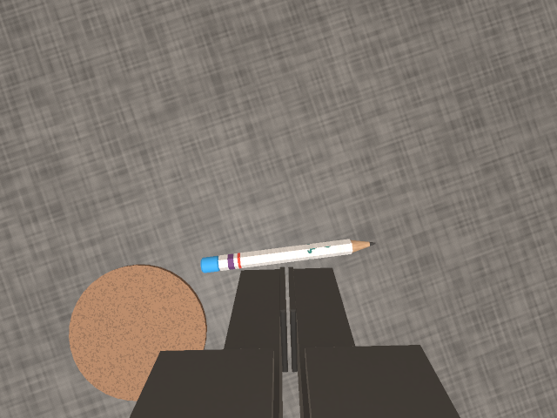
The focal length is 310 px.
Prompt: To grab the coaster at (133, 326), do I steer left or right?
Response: left

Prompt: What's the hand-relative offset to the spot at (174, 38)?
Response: left: 7.5 centimeters / up: 9.4 centimeters / forward: 15.5 centimeters

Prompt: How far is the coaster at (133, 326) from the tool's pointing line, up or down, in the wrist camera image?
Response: down: 8.5 centimeters

